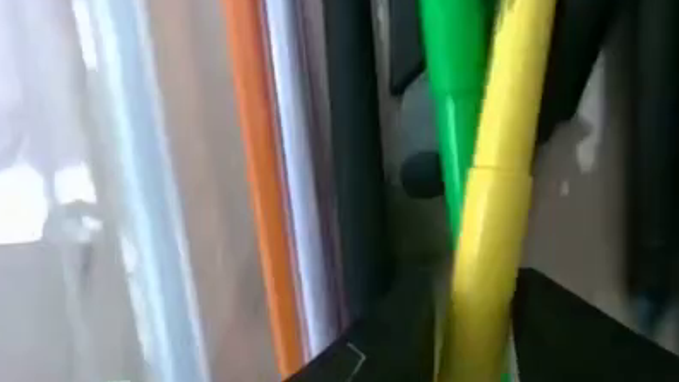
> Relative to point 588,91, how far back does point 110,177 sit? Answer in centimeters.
3.0cm
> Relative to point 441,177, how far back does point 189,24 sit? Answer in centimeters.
2.1cm
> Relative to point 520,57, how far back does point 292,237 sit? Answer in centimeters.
3.7cm
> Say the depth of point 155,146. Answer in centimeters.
13.9cm
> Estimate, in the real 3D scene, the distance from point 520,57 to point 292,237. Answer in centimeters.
6.6cm
